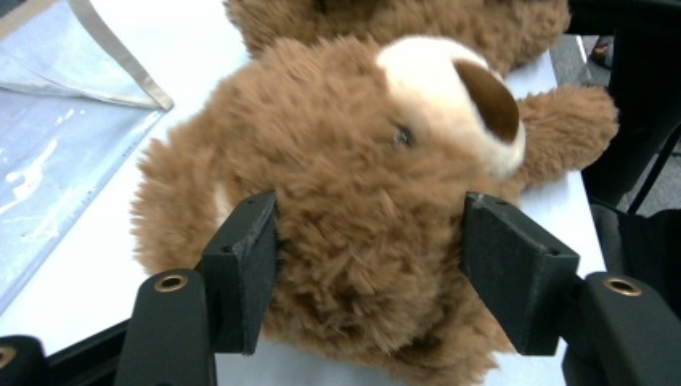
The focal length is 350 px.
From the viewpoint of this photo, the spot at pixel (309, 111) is 0.091 m away.
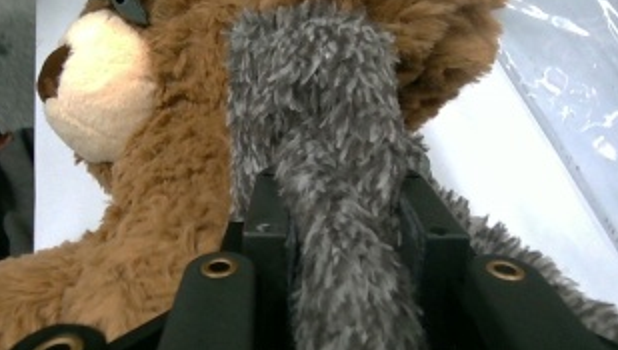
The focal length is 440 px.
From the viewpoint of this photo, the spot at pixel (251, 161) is 0.096 m away.
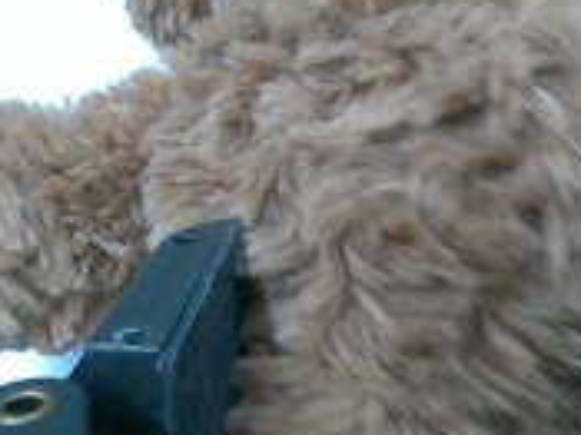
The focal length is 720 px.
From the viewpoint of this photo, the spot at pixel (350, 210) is 0.094 m away.
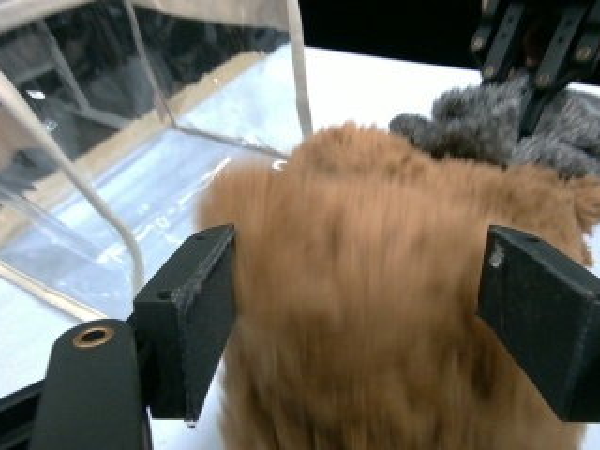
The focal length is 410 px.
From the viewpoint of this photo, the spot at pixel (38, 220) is 0.399 m away.
